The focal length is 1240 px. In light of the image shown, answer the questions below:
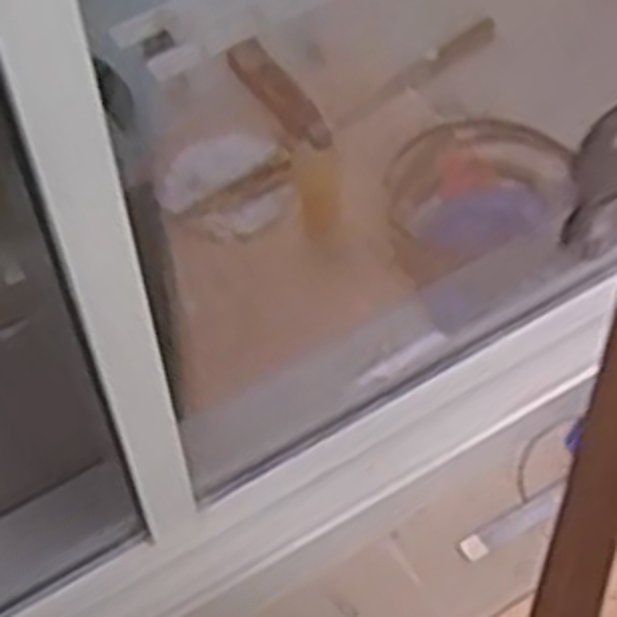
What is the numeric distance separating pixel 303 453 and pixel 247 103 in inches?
27.35

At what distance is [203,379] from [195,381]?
0.011 metres

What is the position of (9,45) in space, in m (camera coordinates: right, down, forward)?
(-0.163, -0.142, 0.689)

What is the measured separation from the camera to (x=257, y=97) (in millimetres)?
1764

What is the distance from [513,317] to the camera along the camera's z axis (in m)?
1.576

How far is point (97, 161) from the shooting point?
31.20 inches

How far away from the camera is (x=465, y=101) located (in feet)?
5.907

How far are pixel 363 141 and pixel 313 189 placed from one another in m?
0.133

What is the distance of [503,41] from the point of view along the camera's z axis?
181.3 centimetres

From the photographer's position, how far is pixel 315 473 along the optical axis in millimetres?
1228

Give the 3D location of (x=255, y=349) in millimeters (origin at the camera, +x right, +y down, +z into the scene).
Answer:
(-66, 52, 1548)

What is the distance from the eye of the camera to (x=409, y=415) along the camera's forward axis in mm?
1243

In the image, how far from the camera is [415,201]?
1.639 m

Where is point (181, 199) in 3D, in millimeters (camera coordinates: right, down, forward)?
(-171, -144, 1687)

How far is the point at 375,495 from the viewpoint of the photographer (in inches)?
48.58

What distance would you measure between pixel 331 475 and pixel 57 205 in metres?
0.513
